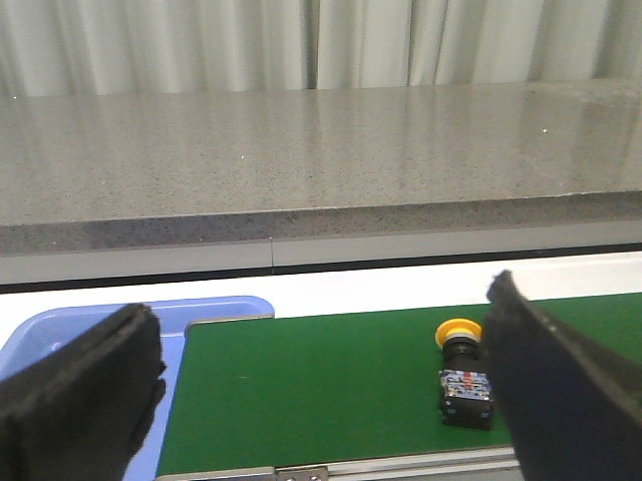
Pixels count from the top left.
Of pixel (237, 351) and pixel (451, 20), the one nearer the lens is pixel (237, 351).
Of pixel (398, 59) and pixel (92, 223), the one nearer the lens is pixel (92, 223).
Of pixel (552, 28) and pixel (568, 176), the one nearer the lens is pixel (568, 176).
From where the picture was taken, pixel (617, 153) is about 70.7cm away.
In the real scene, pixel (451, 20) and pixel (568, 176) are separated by 62.6cm, point to point.
